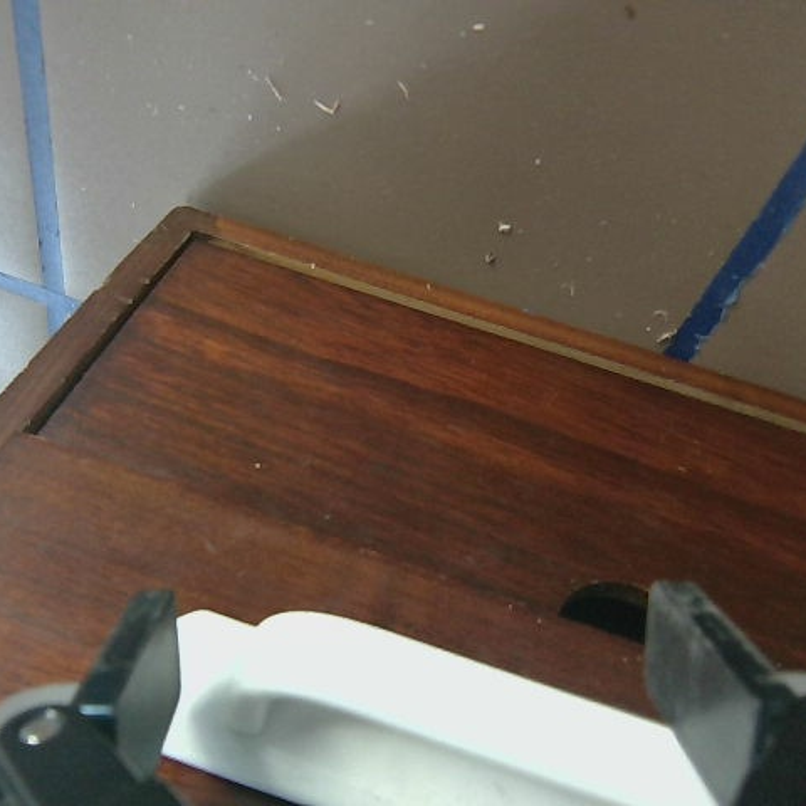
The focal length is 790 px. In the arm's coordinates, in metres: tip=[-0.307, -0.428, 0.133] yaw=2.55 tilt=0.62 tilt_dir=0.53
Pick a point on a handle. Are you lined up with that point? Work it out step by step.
Handle: at (427, 689)
Where the gripper would land, going straight down: (518, 240)
Offset right in the image: about 0.006 m, after correcting for the viewing angle (in raw pixels, the point is left of the landing spot)
Offset up in the image: about -0.022 m
Image right, in the arm's axes = (cos(yaw), sin(yaw)) = (cos(2.55), sin(2.55)) = (-0.830, 0.558)
Image up, in the arm's axes = (-sin(yaw), cos(yaw)) = (-0.558, -0.830)
Move = offset right * image right + offset up * image up = 0.006 * (-0.830, 0.558) + (-0.022) * (-0.558, -0.830) = (0.007, 0.022) m
Target = tip + move = (-0.307, -0.428) + (0.007, 0.022) = (-0.300, -0.406) m
Distance to move = sqrt(0.007^2 + 0.022^2) = 0.023 m
Lined up (within 0.02 m)? 0.023 >= 0.02, so no
